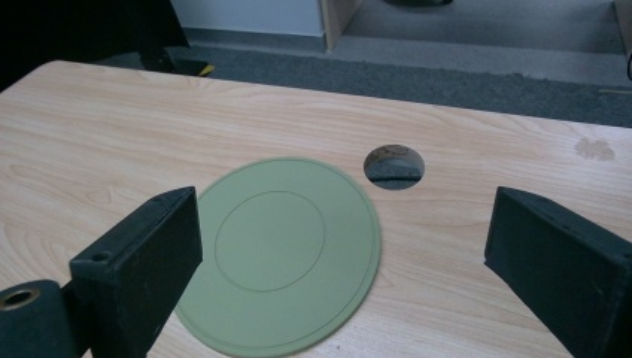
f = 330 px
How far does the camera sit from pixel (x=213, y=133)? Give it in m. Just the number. 0.331
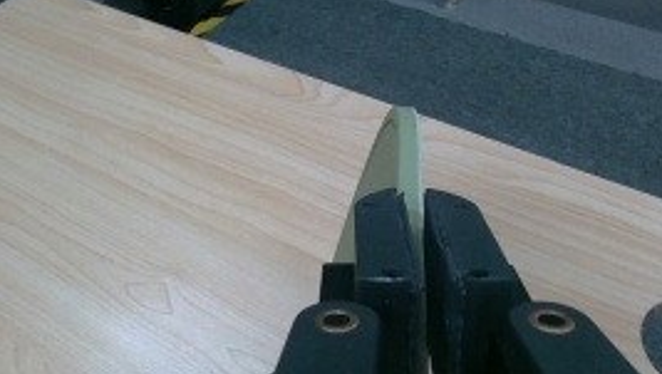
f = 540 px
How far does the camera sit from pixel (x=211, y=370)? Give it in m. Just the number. 0.253
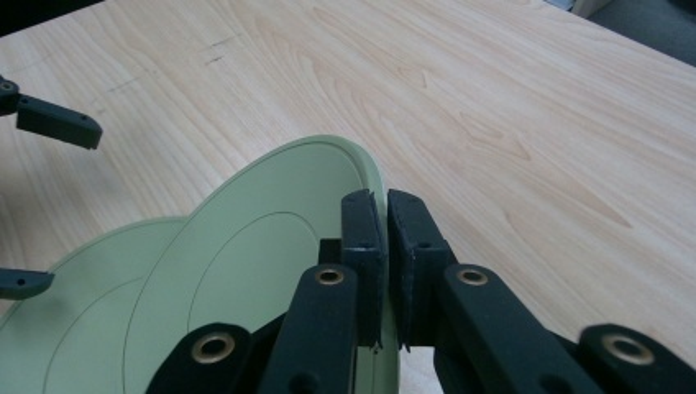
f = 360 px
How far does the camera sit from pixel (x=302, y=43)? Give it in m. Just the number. 0.326
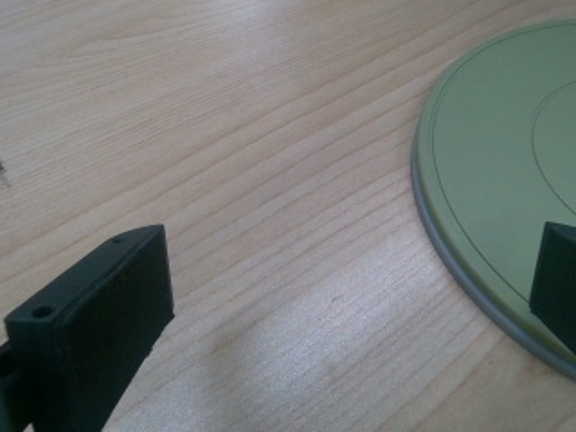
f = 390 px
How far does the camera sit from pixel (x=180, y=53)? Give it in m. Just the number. 0.197
